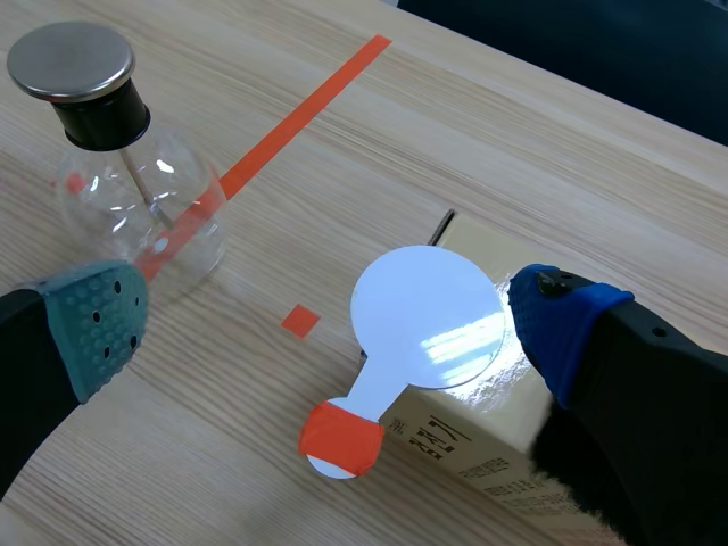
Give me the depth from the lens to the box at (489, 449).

approx. 20 centimeters

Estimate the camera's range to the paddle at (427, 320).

approx. 19 centimeters

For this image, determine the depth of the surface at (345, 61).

approx. 44 centimeters

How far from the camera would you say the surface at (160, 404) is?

approx. 27 centimeters

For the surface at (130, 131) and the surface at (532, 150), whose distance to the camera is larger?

the surface at (532, 150)

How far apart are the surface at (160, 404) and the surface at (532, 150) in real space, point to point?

approx. 36 centimeters

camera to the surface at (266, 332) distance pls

approx. 30 centimeters

